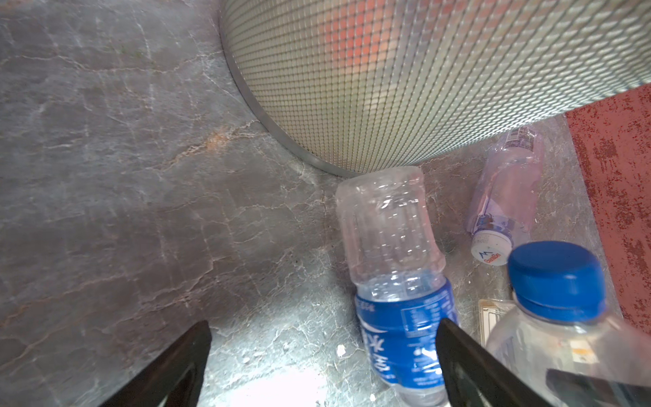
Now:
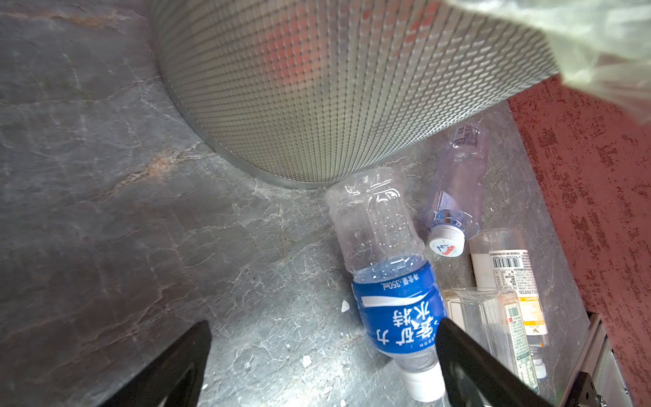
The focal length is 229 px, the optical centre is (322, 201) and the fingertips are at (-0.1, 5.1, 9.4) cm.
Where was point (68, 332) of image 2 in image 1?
[131, 290]
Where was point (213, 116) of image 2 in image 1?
[271, 95]
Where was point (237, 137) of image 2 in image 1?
[292, 119]
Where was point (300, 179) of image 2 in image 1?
[349, 168]
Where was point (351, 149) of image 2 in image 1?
[407, 141]
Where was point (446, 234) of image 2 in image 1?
[491, 240]
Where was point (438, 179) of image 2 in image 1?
[484, 182]
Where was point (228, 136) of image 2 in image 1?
[284, 117]
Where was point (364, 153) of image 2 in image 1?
[421, 147]
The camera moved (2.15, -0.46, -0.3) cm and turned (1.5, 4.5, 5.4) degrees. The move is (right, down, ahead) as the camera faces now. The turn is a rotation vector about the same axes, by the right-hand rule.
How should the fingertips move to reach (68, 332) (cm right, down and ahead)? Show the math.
In image 1: (131, 290)
Lens distortion: small
Without the rotation = (131, 290) rotated by (-1.5, -4.5, -5.4) degrees = (106, 324)
Disparity in x = 106 − 68 = 38 px
Pixels from centre = 106 − 322 = -216 px
Depth = (focal length × move right − pixels from centre × move ahead) / disparity = (229 × 2.15 − (-216) × (-0.3)) / 38 = (492.35 − 64.8) / 38 = 427.55 / 38 = 11.3 cm
Right of the camera ≈ -12.6 cm
Down from the camera ≈ 6.1 cm
Offset = (right, down, depth) − fingertips = (-12.6, 6.1, 11.3) − (-0.1, 5.1, 9.4) = (-12.5, 1.0, 1.9) cm
Would closing now pinch that exact spot? no
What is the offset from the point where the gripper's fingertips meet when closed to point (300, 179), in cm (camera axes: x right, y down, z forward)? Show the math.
In image 1: (349, 168)
Lens distortion: small
Without the rotation = (349, 168) rotated by (-1.5, -4.5, -5.4) degrees = (328, 173)
Disparity in x = 328 − 300 = 28 px
Pixels from centre = 328 − 322 = 6 px
Depth = (focal length × move right − pixels from centre × move ahead) / disparity = (229 × 2.15 − 6 × (-0.3)) / 28 = (492.35 − (-1.8)) / 28 = 494.15 / 28 = 17.6 cm
Right of the camera = (x − centre x) × depth / focal length = (300 − 322) × 17.6 / 229 = -1.7 cm
Down from the camera = (y − centre y) × depth / focal length = (179 − 201) × 17.6 / 229 = -1.7 cm
Offset = (right, down, depth) − fingertips = (-1.7, -1.7, 17.6) − (-0.1, 5.1, 9.4) = (-1.6, -6.8, 8.2) cm
Would closing now pinch that exact spot? no
